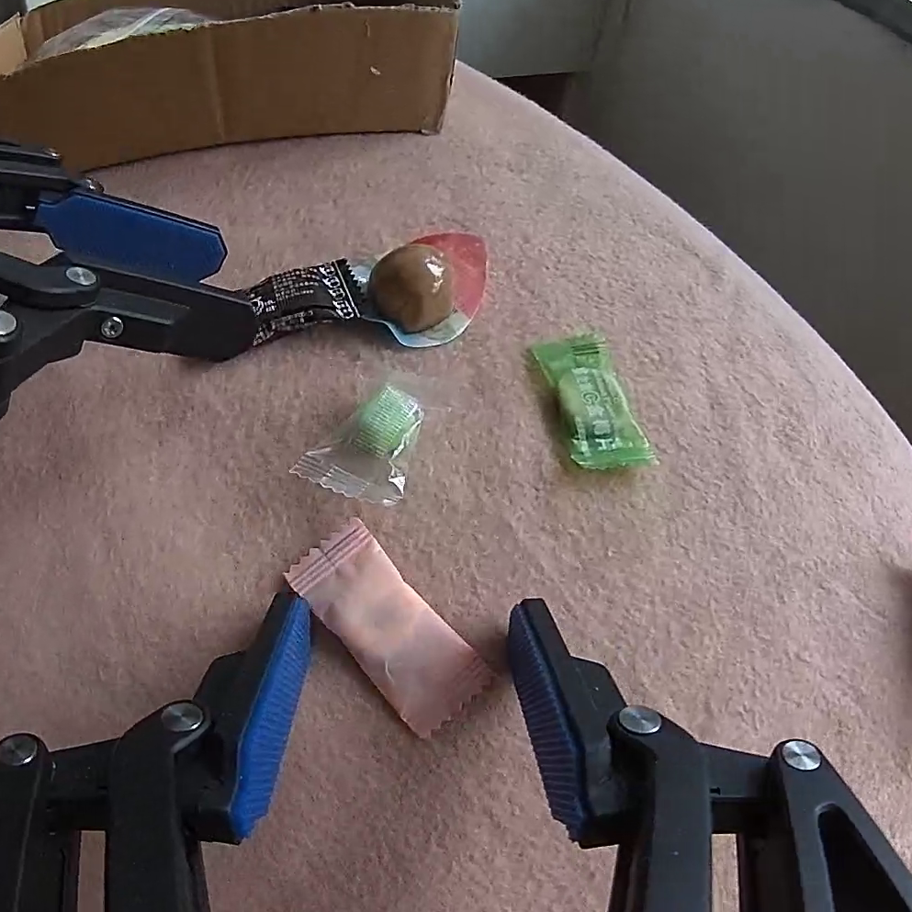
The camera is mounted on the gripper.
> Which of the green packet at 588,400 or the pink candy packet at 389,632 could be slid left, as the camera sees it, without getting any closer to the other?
The pink candy packet.
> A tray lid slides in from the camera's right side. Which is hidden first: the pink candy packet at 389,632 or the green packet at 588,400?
The green packet.
